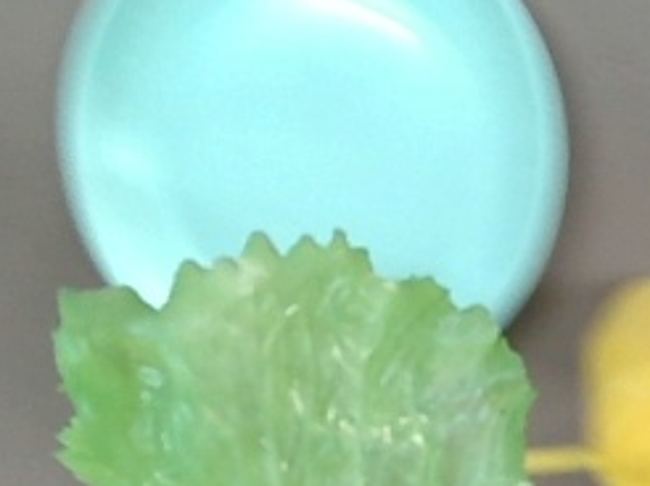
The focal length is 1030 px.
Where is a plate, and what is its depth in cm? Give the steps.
Location: (297, 59)
Edges: (63, 78), (561, 107)
Apparent size = sqrt((561 - 63)^2 + (107 - 78)^2) = 499 px
Real size ≈ 19.7 cm
Distance = focal length * real size / apparent size = 1030 * 19.7 / 499 = 40.7 cm
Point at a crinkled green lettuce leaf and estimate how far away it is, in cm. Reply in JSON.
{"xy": [297, 434], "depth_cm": 16.3}
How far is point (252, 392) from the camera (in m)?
0.164
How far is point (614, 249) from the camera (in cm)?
40.7
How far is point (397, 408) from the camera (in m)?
0.166
